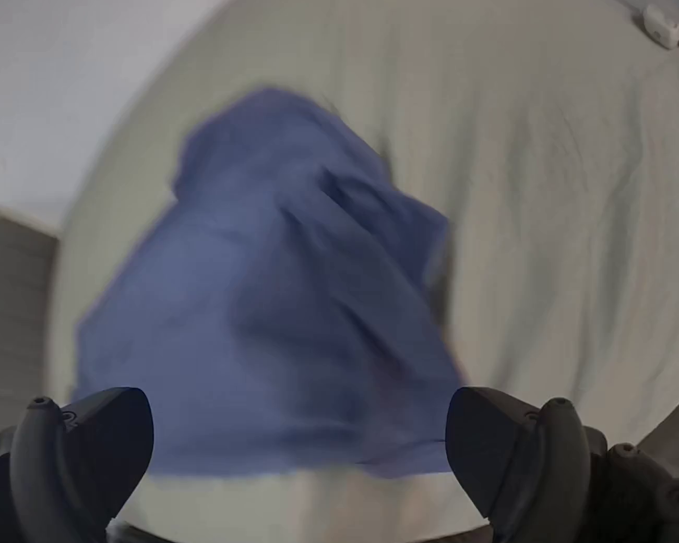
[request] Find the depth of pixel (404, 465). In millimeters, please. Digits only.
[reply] 167
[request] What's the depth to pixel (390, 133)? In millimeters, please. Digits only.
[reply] 234
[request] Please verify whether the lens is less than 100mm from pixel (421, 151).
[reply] no
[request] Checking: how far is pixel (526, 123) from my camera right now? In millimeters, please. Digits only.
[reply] 179
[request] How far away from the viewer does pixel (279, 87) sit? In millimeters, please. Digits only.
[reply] 324
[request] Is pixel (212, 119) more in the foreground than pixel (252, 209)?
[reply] no
